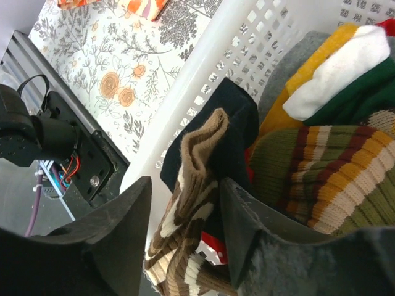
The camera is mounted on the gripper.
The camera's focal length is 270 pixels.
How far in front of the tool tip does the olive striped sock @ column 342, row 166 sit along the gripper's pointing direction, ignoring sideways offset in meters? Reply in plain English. It's 0.009 meters.
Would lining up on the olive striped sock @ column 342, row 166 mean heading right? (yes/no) Yes.
